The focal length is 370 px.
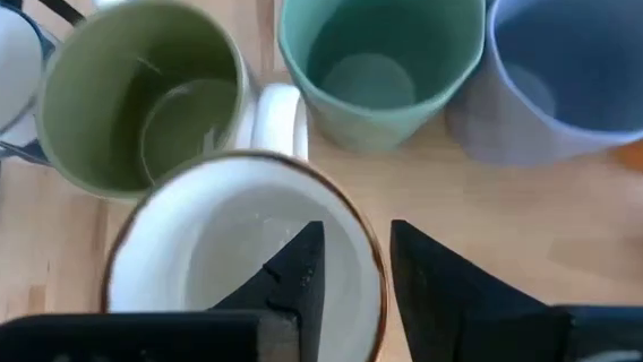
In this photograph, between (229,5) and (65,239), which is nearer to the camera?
(65,239)

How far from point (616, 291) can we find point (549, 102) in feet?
0.400

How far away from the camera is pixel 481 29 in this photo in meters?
0.149

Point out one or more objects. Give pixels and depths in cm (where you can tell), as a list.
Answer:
- teal mug (380,53): 24.1 cm
- olive-green mug (142,94): 22.0 cm
- cream mug (239,251)

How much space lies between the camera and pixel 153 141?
0.788ft

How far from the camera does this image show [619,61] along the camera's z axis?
0.583 feet

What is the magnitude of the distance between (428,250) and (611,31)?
17.3 centimetres

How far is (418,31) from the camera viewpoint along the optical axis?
199mm

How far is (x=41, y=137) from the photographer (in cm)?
16.1

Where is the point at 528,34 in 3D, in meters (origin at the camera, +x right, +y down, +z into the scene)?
(0.114, -0.081, 0.198)

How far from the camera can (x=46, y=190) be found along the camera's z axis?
0.295 metres

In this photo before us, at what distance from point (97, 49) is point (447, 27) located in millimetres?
171

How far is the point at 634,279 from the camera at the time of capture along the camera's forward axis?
0.220 m

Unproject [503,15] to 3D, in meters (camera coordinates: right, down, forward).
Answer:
(0.085, -0.078, 0.169)

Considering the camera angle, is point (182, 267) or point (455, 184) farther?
point (455, 184)

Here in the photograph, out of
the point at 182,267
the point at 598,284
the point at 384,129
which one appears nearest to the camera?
the point at 182,267

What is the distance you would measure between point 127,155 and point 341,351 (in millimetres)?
179

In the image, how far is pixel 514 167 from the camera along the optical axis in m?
0.235
